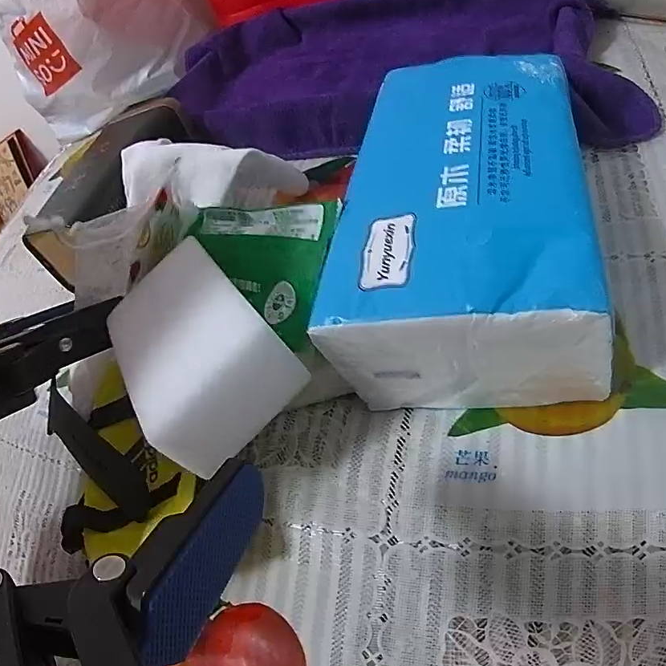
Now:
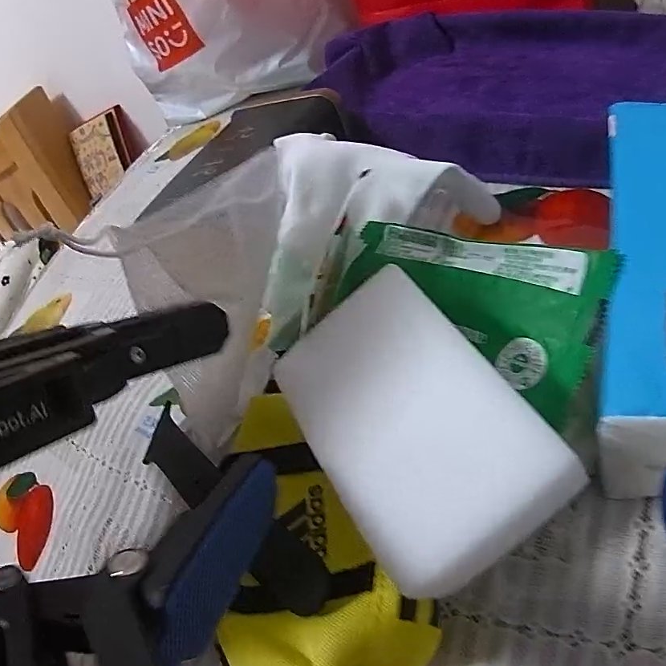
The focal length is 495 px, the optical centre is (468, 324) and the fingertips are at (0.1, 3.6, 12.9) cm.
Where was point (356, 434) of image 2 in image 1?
[154, 376]
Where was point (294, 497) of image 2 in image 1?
[133, 436]
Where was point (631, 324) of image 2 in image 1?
[338, 255]
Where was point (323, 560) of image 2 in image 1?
[151, 480]
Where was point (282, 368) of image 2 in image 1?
[112, 335]
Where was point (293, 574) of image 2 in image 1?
[134, 495]
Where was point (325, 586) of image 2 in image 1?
[149, 499]
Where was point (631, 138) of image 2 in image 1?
[387, 99]
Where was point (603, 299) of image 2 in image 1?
[329, 240]
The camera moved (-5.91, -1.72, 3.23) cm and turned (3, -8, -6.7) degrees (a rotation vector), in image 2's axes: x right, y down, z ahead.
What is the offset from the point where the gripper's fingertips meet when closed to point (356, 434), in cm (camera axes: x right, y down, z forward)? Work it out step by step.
Same point in image 1: (154, 376)
Lens distortion: too large to triangulate
Depth: about 11.7 cm
Right of the camera = (x - centre x) * depth / focal length = (356 - 468) * 11.7 / 495 = -2.6 cm
Down from the camera = (y - centre y) * depth / focal length = (434 - 324) * 11.7 / 495 = 2.6 cm
From the fingertips = (right, down, depth) - fingertips = (-2.6, 2.6, 11.7) - (0.1, 3.6, 12.9) = (-2.7, -1.0, -1.2) cm
Would closing now pinch that exact spot? maybe
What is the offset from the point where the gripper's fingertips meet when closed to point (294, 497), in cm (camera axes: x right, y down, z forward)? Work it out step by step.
Same point in image 1: (133, 436)
Lens distortion: too large to triangulate
Depth: about 14.8 cm
Right of the camera: about -5.7 cm
Down from the camera: about 5.6 cm
From the fingertips = (right, down, depth) - fingertips = (-5.7, 5.6, 14.8) - (0.1, 3.6, 12.9) = (-5.8, 2.0, 1.9) cm
Would closing now pinch that exact spot? no
